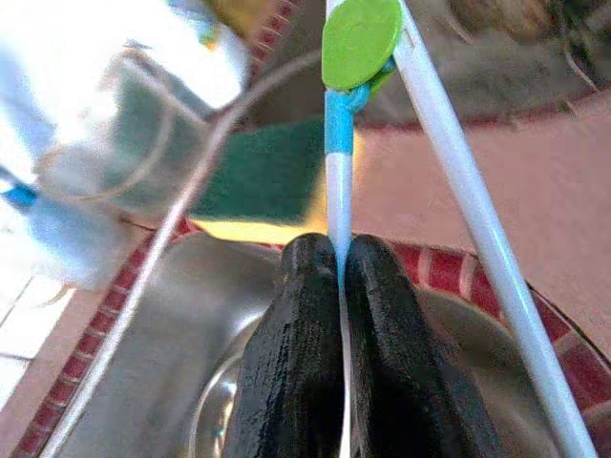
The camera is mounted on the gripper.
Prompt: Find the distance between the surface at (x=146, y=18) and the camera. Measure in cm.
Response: About 28.4 cm.

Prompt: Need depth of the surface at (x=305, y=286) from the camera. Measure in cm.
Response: 7.4 cm, roughly.

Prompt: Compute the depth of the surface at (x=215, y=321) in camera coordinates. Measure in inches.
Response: 14.2 in from the camera.

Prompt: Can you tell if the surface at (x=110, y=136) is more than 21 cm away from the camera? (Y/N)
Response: Y

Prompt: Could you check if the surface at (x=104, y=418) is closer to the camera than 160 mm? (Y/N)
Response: N

